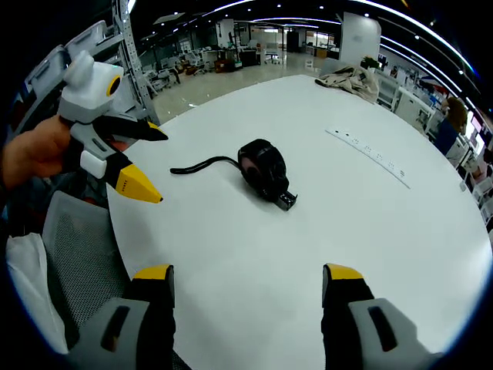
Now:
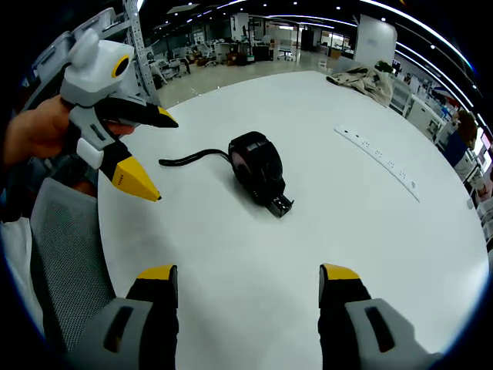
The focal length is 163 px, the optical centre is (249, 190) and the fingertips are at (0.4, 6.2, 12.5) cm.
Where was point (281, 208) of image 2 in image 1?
[287, 202]
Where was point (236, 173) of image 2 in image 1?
[245, 176]
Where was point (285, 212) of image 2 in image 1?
[291, 205]
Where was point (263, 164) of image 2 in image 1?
[270, 166]
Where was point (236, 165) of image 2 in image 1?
[245, 168]
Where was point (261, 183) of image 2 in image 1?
[270, 182]
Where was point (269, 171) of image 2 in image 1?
[276, 171]
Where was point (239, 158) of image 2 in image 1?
[249, 162]
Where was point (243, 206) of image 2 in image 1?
[253, 204]
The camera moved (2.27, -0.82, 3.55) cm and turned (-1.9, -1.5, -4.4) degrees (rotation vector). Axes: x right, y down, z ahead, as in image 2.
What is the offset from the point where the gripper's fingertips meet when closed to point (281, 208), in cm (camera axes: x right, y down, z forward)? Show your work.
Match in image 1: (287, 202)
Lens distortion: too large to triangulate
Depth ≈ 21.7 cm
Right of the camera = (x − centre x) × depth ÷ focal length = (281 − 249) × 21.7 ÷ 163 = 4.3 cm
Down from the camera = (y − centre y) × depth ÷ focal length = (208 − 190) × 21.7 ÷ 163 = 2.4 cm
Offset = (right, down, depth) − fingertips = (4.3, 2.4, 21.7) − (0.4, 6.2, 12.5) = (3.9, -3.8, 9.2) cm
Between the fingers? no
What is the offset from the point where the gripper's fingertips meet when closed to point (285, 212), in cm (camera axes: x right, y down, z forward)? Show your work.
Match in image 1: (291, 205)
Lens distortion: small
With the camera's turn undone = (291, 205) rotated by (1.9, 1.5, 4.4) degrees = (294, 203)
Parallax in x = 294 − 285 = 9 px, too small to triangulate
Depth ≈ 22.4 cm
Right of the camera = (x − centre x) × depth ÷ focal length = (285 − 249) × 22.4 ÷ 163 = 4.9 cm
Down from the camera = (y − centre y) × depth ÷ focal length = (212 − 190) × 22.4 ÷ 163 = 3.0 cm
Offset = (right, down, depth) − fingertips = (4.9, 3.0, 22.4) − (0.4, 6.2, 12.5) = (4.5, -3.2, 9.9) cm
Between the fingers? no
